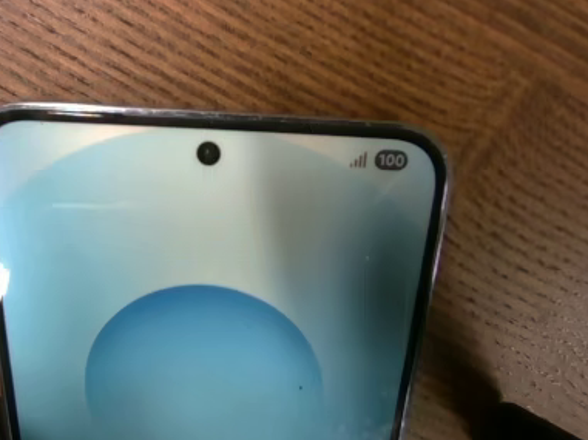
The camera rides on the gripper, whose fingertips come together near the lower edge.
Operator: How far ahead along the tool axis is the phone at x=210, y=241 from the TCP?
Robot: 0.5 centimetres
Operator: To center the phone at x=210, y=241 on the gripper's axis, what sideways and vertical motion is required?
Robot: left by 0.6 centimetres / up by 3.7 centimetres
